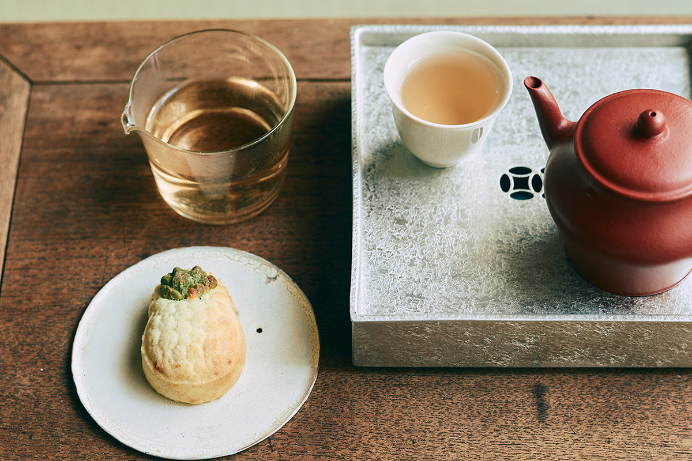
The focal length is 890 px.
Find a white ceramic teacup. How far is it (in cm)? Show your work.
Location: (438, 134)
Opposite edges: (439, 167), (445, 30)
Span in pixels = √((445 - 439)² + (167 - 30)²) = 137 px
True span ≈ 7.2 cm
Depth = focal length · true span / span in pixels = 890 · 7.2 / 137 = 46.8 cm
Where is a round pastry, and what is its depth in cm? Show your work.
Location: (192, 338)
Opposite edges: (190, 270), (195, 403)
Span in pixels = √((195 - 190)² + (403 - 270)²) = 133 px
True span ≈ 6.6 cm
Depth = focal length · true span / span in pixels = 890 · 6.6 / 133 = 44.2 cm
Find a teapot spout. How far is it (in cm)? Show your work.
Location: (549, 113)
Opposite edges: (530, 76), (563, 141)
Span in pixels = √((563 - 530)² + (141 - 76)²) = 73 px
True span ≈ 3.4 cm
Depth = focal length · true span / span in pixels = 890 · 3.4 / 73 = 41.5 cm
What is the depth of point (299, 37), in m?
0.572
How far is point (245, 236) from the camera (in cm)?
50.1
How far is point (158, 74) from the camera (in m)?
0.510
